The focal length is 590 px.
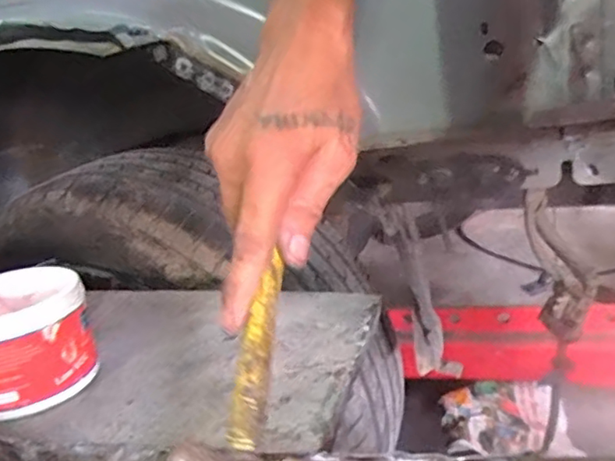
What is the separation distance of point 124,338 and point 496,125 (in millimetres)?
428

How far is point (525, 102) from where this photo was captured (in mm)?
615

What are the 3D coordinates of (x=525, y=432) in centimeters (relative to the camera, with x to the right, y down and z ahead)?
(40.4, 37.5, 111.8)

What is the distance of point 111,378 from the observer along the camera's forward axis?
450 mm

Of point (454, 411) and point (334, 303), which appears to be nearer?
point (334, 303)

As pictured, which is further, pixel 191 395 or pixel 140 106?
pixel 140 106

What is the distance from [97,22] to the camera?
64.2 cm

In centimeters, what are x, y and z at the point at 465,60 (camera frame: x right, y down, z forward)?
(16.2, -17.4, 61.5)

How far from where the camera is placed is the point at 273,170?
0.973 feet

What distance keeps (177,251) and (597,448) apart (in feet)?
3.122

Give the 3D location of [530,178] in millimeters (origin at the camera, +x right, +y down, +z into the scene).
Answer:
(235, -55, 637)

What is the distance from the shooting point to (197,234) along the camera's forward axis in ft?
2.327

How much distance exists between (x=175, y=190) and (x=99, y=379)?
1.166 feet

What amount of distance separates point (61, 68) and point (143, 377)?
0.795m

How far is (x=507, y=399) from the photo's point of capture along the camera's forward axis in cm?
120.3

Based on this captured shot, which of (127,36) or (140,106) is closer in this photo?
(127,36)

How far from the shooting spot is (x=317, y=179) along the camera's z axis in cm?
31.1

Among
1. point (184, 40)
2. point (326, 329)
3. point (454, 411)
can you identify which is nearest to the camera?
point (326, 329)

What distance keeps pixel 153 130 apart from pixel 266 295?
1.005 meters

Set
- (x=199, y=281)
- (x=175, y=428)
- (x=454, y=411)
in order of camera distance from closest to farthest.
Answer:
1. (x=175, y=428)
2. (x=199, y=281)
3. (x=454, y=411)

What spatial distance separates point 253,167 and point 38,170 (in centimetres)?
102.4

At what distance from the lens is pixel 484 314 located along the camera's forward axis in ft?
4.011

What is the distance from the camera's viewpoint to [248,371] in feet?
0.891
